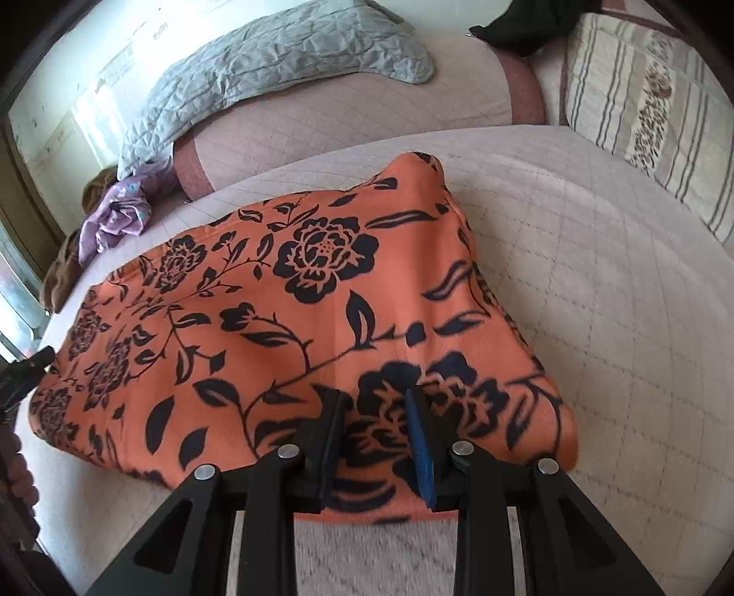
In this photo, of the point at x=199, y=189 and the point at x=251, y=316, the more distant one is the point at x=199, y=189.
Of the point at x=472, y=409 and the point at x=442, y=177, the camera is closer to the point at x=472, y=409.
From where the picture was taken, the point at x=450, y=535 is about 0.093 metres away.
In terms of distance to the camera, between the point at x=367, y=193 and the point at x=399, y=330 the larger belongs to the point at x=367, y=193.
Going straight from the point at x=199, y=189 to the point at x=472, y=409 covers 0.631 metres.
